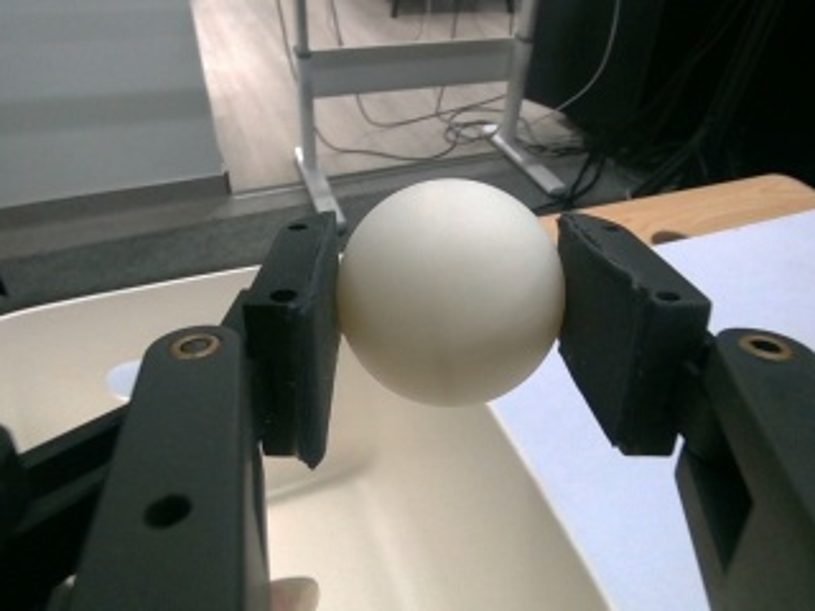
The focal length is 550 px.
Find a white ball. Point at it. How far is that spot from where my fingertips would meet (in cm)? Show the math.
Where the fingertips would meet: at (436, 281), depth: about 10.8 cm
White ball: at (452, 268), depth: about 10.1 cm
Forward = object depth - fingertip depth = 10.1 - 10.8 = -0.7 cm
Right of the fingertips: about 0.3 cm
Down from the fingertips: about -0.2 cm
Straight-line distance = sqrt(forward^2 + right^2 + down^2) = sqrt((-0.7)^2 + 0.3^2 + (-0.2)^2) = 0.8 cm
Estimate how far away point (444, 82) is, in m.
1.921
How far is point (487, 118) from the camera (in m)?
2.416
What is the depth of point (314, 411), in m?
0.088
